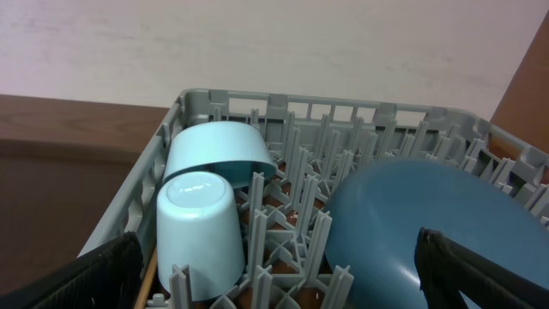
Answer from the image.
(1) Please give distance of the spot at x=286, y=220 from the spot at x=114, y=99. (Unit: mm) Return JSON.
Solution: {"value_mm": 483}
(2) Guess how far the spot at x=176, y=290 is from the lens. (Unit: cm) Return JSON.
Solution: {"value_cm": 17.0}
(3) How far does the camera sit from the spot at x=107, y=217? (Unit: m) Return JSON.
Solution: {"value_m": 0.189}
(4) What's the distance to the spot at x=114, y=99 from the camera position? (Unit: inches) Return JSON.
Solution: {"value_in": 23.3}
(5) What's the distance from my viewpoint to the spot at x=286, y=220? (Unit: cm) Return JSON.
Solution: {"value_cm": 32.1}
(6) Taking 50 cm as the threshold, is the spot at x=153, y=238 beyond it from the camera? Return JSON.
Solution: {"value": false}
